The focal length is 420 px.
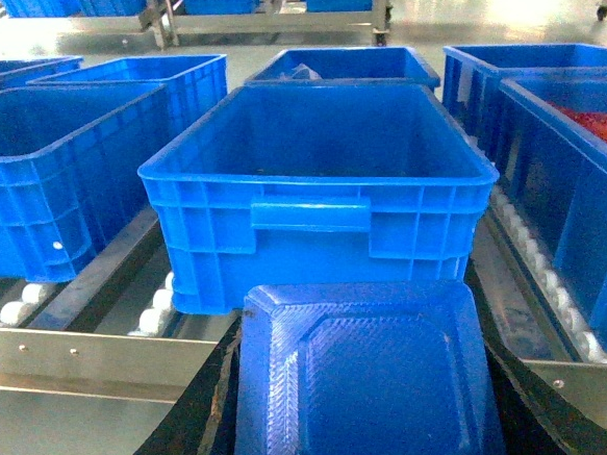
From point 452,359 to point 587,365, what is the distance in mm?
377

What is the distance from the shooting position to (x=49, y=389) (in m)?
0.44

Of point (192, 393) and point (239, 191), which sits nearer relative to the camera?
point (192, 393)

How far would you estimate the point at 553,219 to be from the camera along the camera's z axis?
0.51 metres

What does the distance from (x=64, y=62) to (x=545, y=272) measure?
4.093 feet

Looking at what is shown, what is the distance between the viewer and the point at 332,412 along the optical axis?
0.216ft

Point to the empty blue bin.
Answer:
(319,180)

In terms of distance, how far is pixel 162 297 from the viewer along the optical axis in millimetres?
488

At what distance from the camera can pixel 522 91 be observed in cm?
63.5

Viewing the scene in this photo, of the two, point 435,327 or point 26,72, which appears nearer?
point 435,327

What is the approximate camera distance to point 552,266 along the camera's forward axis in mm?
503

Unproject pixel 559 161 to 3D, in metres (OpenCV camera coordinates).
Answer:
(0.300, -0.077, 0.487)

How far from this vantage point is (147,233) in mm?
575

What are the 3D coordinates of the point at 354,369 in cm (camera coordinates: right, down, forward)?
(0.8, 2.3, 6.8)

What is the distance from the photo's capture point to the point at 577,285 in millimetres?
440

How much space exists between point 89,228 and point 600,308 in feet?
1.89

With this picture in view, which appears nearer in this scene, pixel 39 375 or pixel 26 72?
pixel 39 375

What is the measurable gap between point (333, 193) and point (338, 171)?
43.5cm
